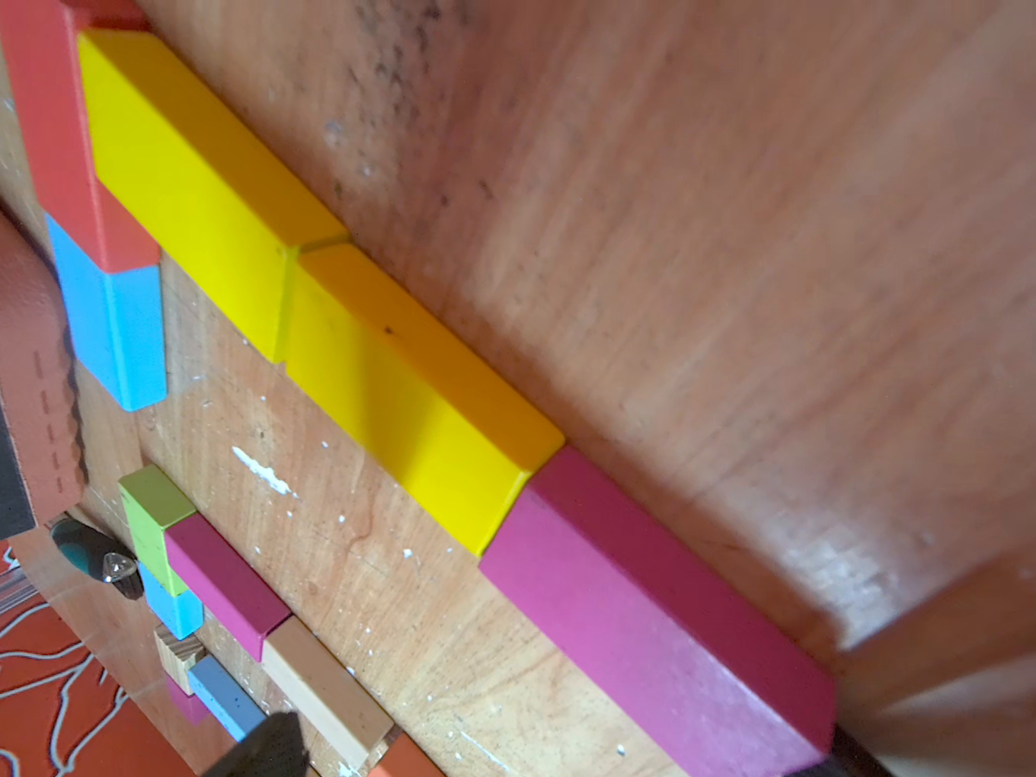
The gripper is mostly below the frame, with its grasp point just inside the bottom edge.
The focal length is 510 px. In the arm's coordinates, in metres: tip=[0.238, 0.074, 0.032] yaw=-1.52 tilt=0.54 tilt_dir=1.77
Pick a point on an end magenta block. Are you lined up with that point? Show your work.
End magenta block: at (655, 626)
Where the gripper would land: (612, 633)
Offset right in the image ≈ 0.013 m
Offset up in the image ≈ 0.024 m
Image right, in the arm's axes = (cos(yaw), sin(yaw)) = (cos(-1.52), sin(-1.52)) = (0.051, -0.999)
Image up, in the arm's axes = (-sin(yaw), cos(yaw)) = (0.999, 0.051)
Move = offset right × image right + offset up × image up = 0.013 × (0.051, -0.999) + 0.024 × (0.999, 0.051) = (0.025, -0.012) m
New position = tip + move = (0.238, 0.074) + (0.025, -0.012) = (0.263, 0.062) m
Length of the move = √(0.025² + (-0.012)²) = 0.028 m
Lined up (within 0.02 m)? 0.028 ≥ 0.02, so no
